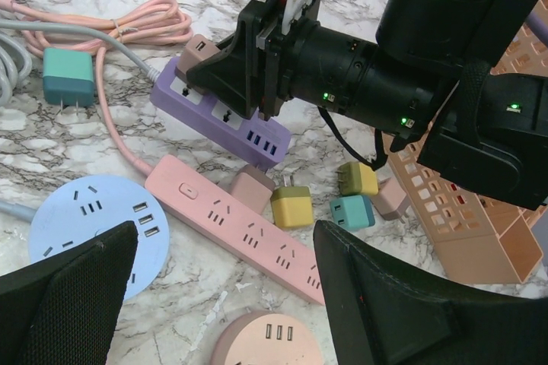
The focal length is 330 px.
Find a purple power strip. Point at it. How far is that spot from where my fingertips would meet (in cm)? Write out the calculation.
Where the fingertips would meet: at (225, 227), depth: about 14.9 cm
Purple power strip: at (255, 138), depth: about 36.0 cm
Forward = object depth - fingertip depth = 36.0 - 14.9 = 21.1 cm
Right of the fingertips: about 2.3 cm
Down from the fingertips: about -7.1 cm
Straight-line distance = sqrt(forward^2 + right^2 + down^2) = sqrt(21.1^2 + 2.3^2 + (-7.1)^2) = 22.4 cm
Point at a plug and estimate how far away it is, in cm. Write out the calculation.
Location: (68, 83)
Opposite edges: (68, 49), (68, 105)
Apparent size = 105 - 49 = 56 px
Physical size: about 5.0 cm
Depth = focal length * physical size / apparent size = 330 * 5.0 / 56 = 29.5 cm
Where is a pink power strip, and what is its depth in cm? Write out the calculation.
Location: (203, 205)
Opposite edges: (229, 251), (254, 213)
Apparent size = sqrt((254 - 229)^2 + (251 - 213)^2) = 45 px
Physical size: about 4.6 cm
Depth = focal length * physical size / apparent size = 330 * 4.6 / 45 = 33.7 cm
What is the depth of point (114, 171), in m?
0.316
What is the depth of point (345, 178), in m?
0.427
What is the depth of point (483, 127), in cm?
20.0
